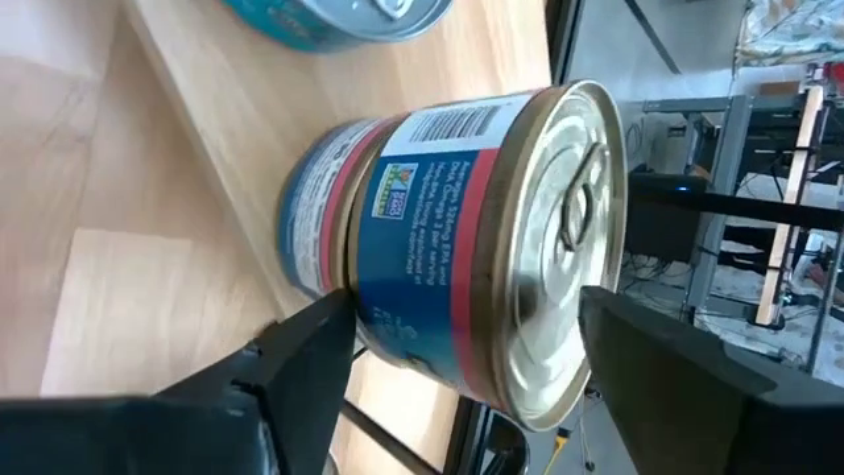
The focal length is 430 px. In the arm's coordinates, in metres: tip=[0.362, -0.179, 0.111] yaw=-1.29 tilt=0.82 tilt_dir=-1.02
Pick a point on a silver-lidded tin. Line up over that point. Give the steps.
Silver-lidded tin: pixel (488, 230)
Going straight down, the gripper lands at: (459, 310)
Gap right in the picture ≈ -0.011 m, after correcting for the viewing angle (in raw pixels, the point is right of the landing spot)
Gap up in the picture ≈ 0.023 m
Picture right, in the arm's axes = (cos(yaw), sin(yaw)) = (cos(-1.29), sin(-1.29)) = (0.277, -0.961)
Picture up, in the arm's axes = (-sin(yaw), cos(yaw)) = (0.961, 0.277)
Move = gap right · picture right + gap up · picture up = -0.011 · (0.277, -0.961) + 0.023 · (0.961, 0.277) = (0.019, 0.017) m
Target = tip + move = (0.362, -0.179) + (0.019, 0.017) = (0.381, -0.162) m
Length of the move = √(0.019² + 0.017²) = 0.025 m
Lined up to begin with (within 0.02 m)? 0.025 ≥ 0.02, so no
